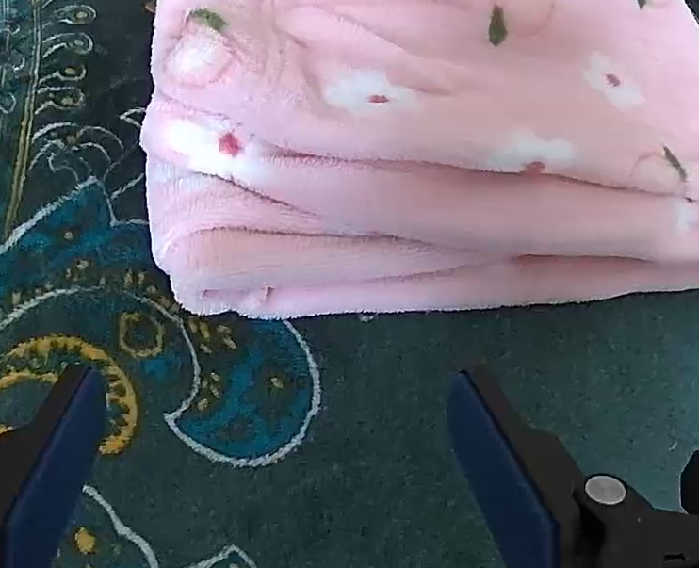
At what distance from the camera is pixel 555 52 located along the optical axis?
0.237 m

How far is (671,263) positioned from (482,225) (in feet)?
0.354

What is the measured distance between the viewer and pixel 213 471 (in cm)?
16.9

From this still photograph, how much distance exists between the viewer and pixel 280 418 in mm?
184

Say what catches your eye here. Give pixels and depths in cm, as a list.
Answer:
- folded pink garment (425, 103): 18.7 cm

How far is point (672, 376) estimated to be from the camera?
230mm

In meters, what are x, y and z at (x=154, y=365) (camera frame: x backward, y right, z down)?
(-0.181, -0.063, 0.027)

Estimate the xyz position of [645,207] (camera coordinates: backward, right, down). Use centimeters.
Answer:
(-21.0, 12.0, -2.7)

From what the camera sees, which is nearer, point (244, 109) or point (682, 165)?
point (244, 109)

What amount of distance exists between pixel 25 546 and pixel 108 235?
14.9cm

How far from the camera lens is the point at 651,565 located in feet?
0.213

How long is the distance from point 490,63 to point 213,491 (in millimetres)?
188

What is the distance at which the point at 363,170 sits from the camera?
17.6 cm

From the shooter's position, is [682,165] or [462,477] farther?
[682,165]

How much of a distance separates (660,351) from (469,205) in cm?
12.7

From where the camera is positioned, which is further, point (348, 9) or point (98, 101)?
point (98, 101)

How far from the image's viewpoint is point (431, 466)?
0.187m

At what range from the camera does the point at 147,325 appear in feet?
0.613
